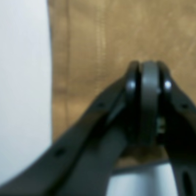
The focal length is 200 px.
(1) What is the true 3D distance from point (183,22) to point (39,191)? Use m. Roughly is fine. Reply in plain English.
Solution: Best guess: 0.13 m.
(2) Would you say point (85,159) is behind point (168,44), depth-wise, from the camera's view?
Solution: No
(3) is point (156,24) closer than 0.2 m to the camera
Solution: Yes
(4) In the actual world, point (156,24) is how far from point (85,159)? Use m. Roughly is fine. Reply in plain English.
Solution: It comes to 0.11 m.
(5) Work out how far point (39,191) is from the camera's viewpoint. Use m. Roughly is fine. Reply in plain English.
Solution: 0.05 m, roughly.
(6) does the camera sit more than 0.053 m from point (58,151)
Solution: Yes
